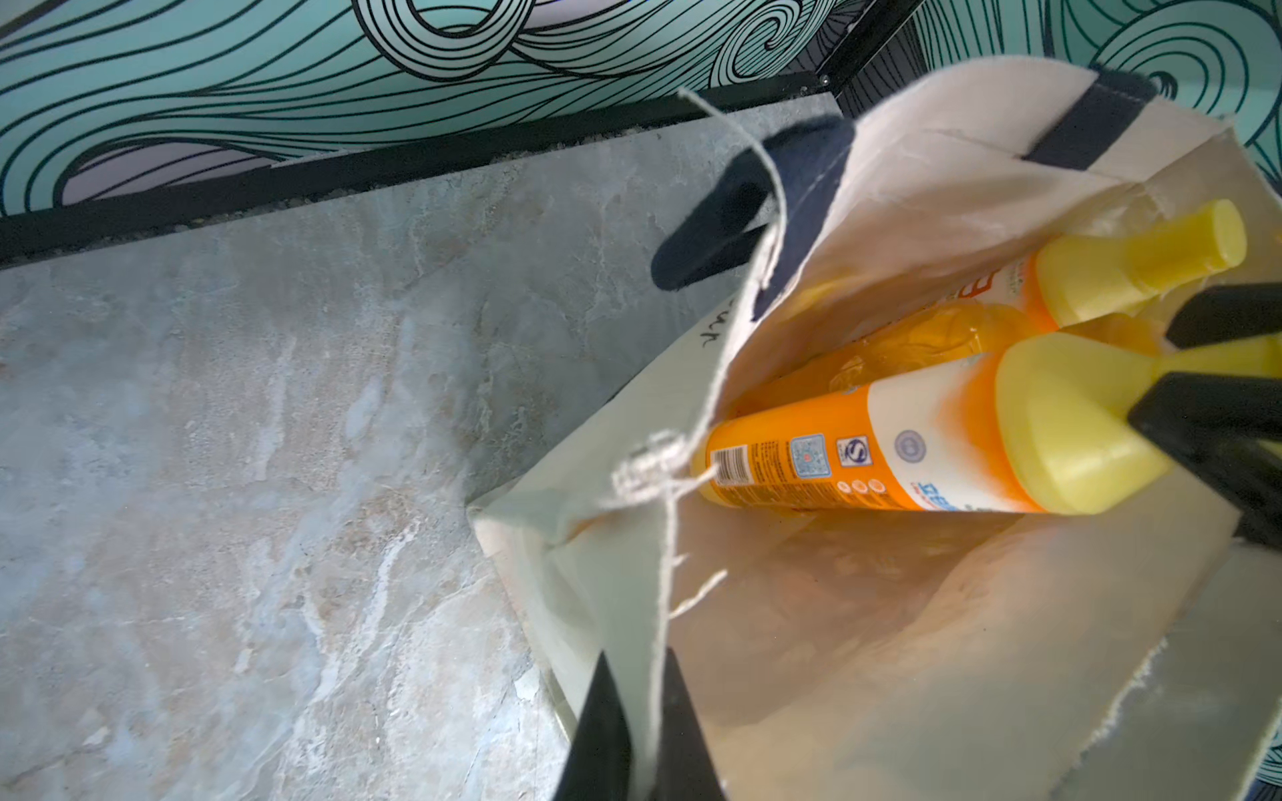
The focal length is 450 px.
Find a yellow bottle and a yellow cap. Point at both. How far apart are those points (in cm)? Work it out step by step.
Yellow bottle: pixel (990, 432), depth ~ 15.3 cm
Yellow cap: pixel (1164, 248), depth ~ 19.3 cm
Difference across the image ~ 12.9 cm
Depth difference = 19.3 - 15.3 = 4.0 cm
Total distance = sqrt(difference across the image**2 + depth difference**2) = sqrt(12.9**2 + 4.0**2) = 13.5 cm
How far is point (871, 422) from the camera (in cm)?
19.0
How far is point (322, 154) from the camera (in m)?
0.308
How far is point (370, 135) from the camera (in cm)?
31.7
